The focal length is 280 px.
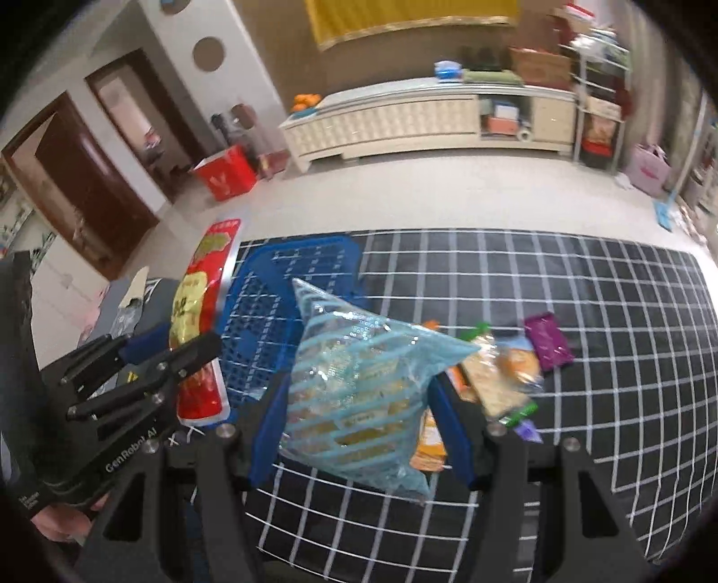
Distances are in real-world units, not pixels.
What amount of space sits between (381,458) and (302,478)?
10.55 inches

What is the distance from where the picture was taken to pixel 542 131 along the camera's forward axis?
1.020 meters

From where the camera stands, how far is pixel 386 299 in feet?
1.349

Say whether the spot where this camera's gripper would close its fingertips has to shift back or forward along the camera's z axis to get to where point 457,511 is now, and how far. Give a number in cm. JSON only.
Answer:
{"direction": "forward", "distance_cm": 10.1}

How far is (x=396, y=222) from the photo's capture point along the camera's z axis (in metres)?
1.143

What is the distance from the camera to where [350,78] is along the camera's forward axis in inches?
50.65

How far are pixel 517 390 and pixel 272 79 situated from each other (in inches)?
82.50

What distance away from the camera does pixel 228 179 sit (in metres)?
1.641

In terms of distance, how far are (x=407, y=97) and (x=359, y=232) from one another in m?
1.110

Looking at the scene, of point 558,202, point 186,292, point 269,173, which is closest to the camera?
point 186,292

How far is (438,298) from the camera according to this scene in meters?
0.388

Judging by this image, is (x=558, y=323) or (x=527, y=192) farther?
(x=527, y=192)

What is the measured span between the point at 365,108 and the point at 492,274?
4.231 ft

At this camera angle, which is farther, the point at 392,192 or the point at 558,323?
the point at 392,192

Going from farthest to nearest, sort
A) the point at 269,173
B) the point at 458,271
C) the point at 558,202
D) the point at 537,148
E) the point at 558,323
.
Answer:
1. the point at 269,173
2. the point at 537,148
3. the point at 558,202
4. the point at 458,271
5. the point at 558,323

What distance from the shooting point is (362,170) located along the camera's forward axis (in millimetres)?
1440

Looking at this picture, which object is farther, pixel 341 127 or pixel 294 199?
pixel 294 199

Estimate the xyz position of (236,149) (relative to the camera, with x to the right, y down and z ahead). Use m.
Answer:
(-0.848, -1.072, 1.532)

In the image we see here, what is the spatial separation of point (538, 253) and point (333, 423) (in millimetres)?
426

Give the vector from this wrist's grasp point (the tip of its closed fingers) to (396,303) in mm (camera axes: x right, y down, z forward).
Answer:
(53, -39, 274)

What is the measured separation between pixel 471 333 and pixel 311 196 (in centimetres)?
135.5

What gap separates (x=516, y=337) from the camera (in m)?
0.320

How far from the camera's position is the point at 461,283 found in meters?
0.389

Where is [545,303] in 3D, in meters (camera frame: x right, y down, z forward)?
(0.266, -0.002, 0.330)

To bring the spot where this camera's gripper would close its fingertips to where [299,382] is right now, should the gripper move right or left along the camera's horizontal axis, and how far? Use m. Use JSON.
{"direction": "left", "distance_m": 0.026}

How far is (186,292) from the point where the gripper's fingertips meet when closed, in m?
0.110

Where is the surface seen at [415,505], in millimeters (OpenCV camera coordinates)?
(63, 229, 249)
